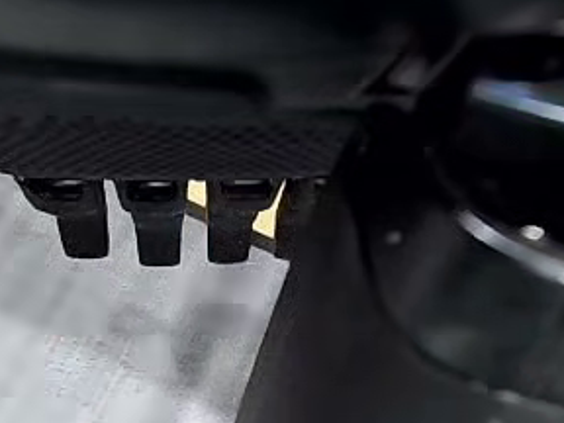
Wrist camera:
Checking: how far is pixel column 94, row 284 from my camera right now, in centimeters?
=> 66.6 cm.
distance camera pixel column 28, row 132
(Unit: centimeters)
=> 7.4 cm.
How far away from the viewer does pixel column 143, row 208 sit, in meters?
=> 0.153 m.
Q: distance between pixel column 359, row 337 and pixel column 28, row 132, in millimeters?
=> 50 mm.
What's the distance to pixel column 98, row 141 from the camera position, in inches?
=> 3.1 in.
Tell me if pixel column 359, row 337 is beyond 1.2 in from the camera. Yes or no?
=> Yes.
